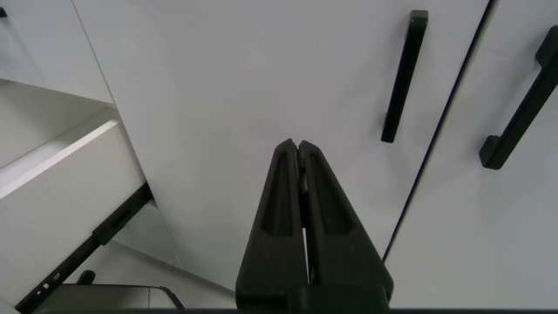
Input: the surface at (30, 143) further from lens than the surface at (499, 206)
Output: Yes.
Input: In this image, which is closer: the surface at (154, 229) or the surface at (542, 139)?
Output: The surface at (542, 139).
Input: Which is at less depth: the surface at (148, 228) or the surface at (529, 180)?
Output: The surface at (529, 180).
